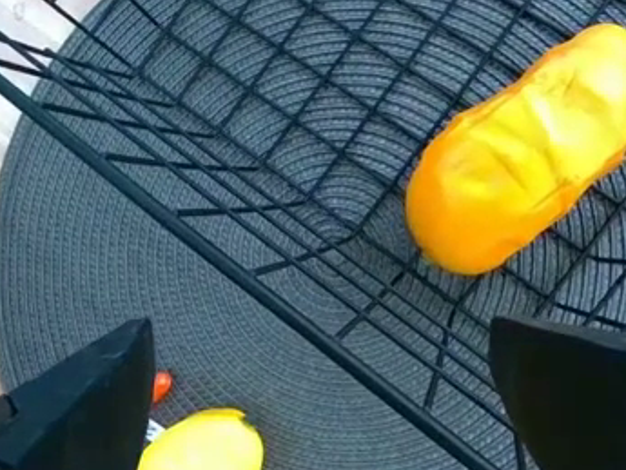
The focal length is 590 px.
* **the basket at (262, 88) approach depth from the fingertips:** 21 centimetres.
* **Tool tip up/down in camera frame to the basket:** Up.
* **the basket horizontal side vs hand:** Left.
